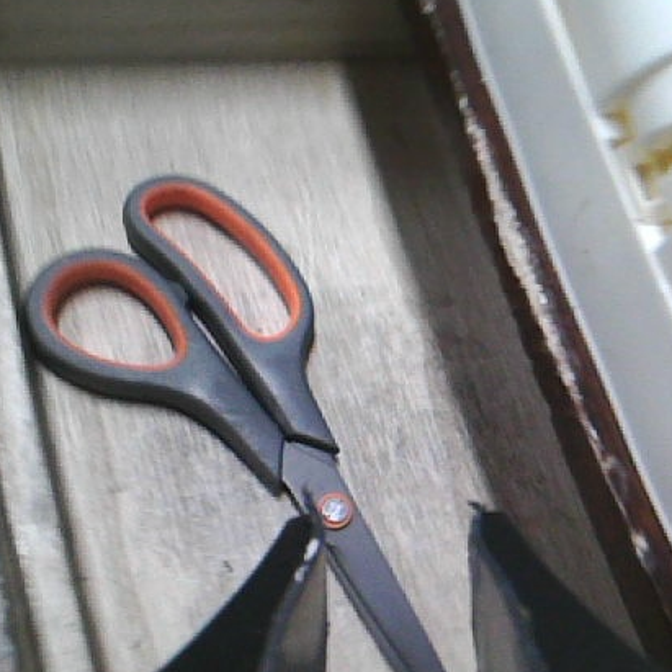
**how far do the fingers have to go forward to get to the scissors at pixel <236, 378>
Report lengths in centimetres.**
12.3 cm.

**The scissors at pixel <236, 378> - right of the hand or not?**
No.

